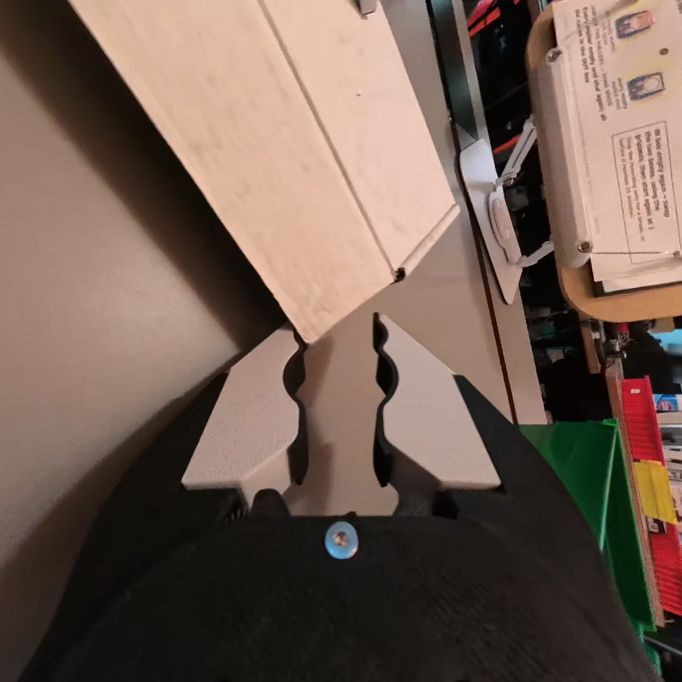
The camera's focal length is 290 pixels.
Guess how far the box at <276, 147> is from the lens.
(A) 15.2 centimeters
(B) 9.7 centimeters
(B)
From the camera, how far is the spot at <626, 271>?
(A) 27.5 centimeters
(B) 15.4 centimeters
(A)
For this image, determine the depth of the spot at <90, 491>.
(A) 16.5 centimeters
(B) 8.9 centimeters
(B)
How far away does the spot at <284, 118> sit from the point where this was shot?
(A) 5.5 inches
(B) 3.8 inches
(B)
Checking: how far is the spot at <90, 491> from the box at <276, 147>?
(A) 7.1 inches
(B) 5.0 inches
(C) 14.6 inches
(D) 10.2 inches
(B)
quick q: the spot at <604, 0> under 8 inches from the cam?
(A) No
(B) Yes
(A)
